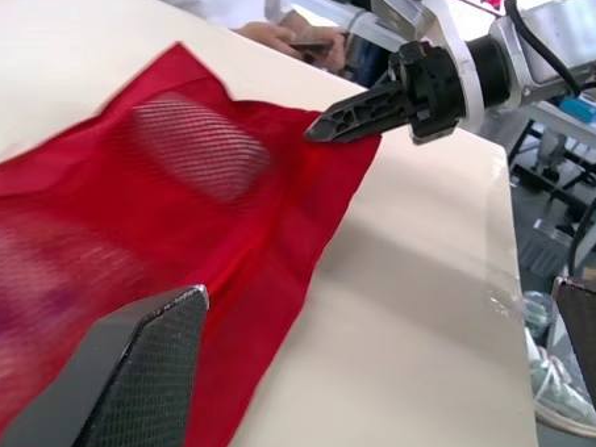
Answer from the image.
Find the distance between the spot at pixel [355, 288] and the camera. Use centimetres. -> Depth: 31.3cm.
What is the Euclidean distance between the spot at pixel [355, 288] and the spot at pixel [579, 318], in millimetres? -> Approximately 225mm.
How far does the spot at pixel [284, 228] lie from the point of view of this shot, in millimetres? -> I'd say 319mm.
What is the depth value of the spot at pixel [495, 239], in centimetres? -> The depth is 43.0cm.
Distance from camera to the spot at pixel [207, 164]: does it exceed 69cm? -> no
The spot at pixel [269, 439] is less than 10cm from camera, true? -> no
